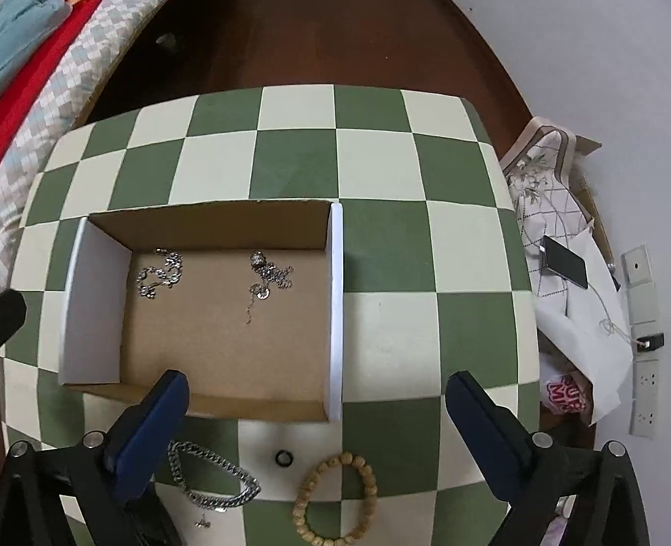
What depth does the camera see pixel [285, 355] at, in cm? 21.1 cm
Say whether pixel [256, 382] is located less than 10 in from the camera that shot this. Yes
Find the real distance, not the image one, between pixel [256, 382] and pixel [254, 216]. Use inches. 4.5 in
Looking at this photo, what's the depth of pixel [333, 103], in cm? 28.2 cm
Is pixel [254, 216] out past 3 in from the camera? Yes
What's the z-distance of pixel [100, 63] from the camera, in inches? 13.9 in
